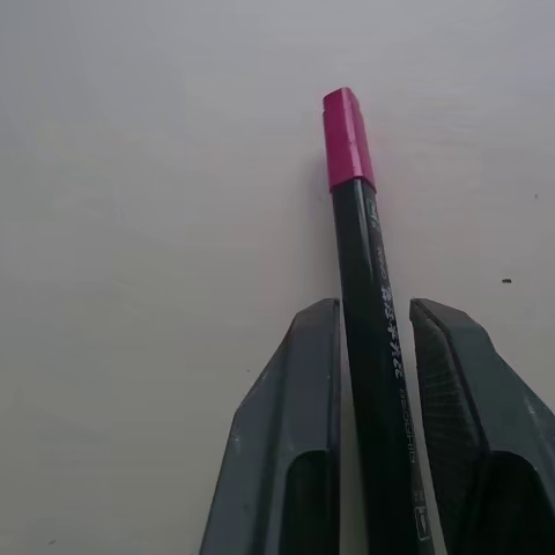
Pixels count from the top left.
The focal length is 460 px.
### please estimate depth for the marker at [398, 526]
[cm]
8.3 centimeters from the camera.

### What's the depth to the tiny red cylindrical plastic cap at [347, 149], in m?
I'd estimate 0.115 meters.

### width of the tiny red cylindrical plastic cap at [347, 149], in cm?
About 1.1 centimeters.

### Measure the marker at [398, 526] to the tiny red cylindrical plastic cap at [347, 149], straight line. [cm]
About 8.5 centimeters, straight-line.

